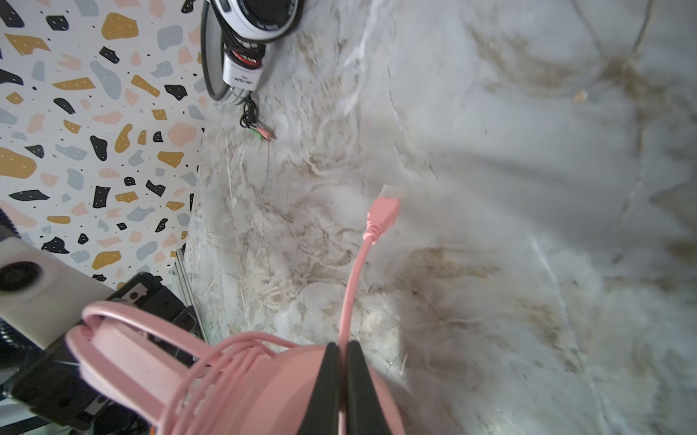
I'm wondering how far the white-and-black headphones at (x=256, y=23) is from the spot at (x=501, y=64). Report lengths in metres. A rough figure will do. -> ~0.25 m
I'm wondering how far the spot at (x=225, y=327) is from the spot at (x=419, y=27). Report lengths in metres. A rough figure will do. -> ~0.47 m
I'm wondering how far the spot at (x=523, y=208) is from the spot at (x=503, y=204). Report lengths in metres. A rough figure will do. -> ~0.01 m
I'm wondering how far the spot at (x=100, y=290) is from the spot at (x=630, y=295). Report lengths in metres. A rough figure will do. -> ~0.34 m
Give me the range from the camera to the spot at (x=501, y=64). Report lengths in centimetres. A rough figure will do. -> ~14 cm
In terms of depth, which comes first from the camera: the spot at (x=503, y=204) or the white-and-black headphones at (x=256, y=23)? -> The spot at (x=503, y=204)
